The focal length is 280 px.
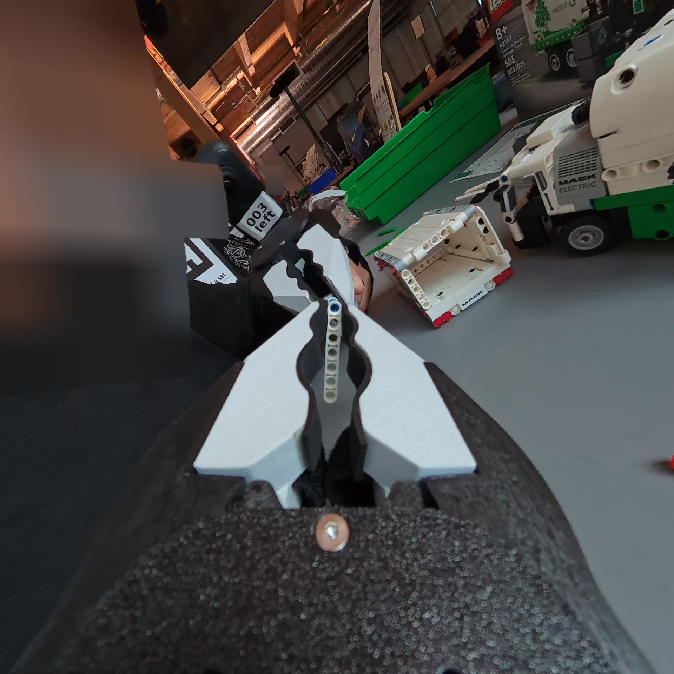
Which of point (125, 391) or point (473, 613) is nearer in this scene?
point (473, 613)

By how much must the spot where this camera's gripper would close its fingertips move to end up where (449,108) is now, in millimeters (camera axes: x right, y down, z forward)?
(192, -373, 329)

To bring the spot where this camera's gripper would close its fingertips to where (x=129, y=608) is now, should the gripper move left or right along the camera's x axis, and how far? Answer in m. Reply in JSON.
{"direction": "left", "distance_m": 0.030}

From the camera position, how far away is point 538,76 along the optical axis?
1.347ft

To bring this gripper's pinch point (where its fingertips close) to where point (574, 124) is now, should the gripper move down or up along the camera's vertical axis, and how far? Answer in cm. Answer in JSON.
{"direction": "up", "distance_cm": 11.6}

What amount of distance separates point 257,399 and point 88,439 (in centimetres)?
20.6

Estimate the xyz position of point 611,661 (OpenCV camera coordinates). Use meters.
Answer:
(0.038, 0.045, 0.040)

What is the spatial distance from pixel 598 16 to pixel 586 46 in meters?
0.028

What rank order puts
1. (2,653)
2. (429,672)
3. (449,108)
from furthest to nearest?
(449,108)
(2,653)
(429,672)

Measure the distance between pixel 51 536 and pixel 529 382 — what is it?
278mm

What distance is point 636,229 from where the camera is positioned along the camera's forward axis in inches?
6.26

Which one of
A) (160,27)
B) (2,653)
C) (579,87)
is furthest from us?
(160,27)

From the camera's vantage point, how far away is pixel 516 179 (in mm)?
195

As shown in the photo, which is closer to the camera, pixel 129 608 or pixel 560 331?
pixel 129 608

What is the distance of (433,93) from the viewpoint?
2757 millimetres

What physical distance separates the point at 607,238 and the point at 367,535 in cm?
22.8

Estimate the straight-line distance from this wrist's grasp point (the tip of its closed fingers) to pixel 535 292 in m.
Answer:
0.150

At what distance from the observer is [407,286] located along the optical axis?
0.236 metres

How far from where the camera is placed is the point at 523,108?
45.8 centimetres

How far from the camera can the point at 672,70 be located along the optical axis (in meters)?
0.114

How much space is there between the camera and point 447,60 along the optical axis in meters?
4.397

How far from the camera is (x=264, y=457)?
6.5cm

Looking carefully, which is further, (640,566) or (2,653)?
(2,653)

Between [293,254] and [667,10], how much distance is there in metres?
0.443

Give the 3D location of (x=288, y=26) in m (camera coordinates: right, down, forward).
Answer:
(-0.814, -5.203, 4.734)

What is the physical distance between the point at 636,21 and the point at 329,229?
41.9 centimetres

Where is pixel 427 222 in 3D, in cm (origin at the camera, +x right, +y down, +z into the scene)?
(8.3, -10.6, 26.1)
